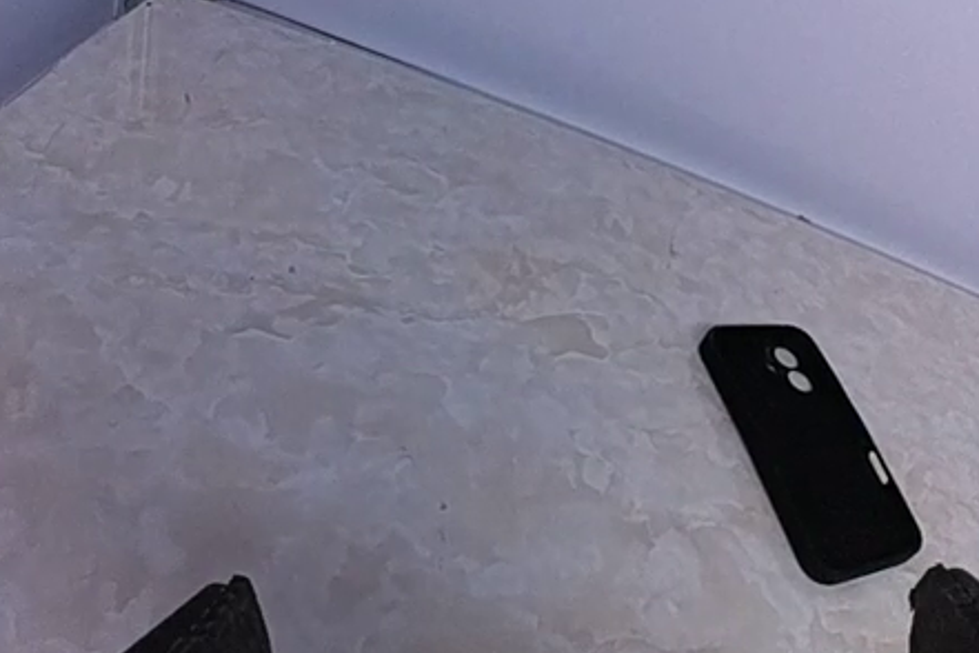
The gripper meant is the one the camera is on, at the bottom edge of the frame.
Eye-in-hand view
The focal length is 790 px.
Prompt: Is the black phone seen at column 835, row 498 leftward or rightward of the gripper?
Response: right

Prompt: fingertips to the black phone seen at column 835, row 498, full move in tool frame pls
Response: 0.125 m to the right / 0.177 m down / 0.198 m forward

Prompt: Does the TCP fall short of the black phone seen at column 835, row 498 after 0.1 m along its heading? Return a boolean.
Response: true

